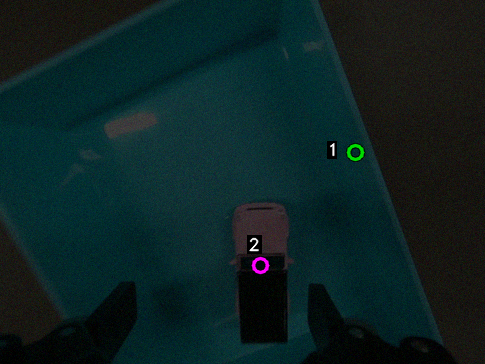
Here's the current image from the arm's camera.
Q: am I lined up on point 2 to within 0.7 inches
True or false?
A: false
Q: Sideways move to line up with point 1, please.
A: right by 3.4 inches
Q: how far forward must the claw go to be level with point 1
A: about 1.6 inches
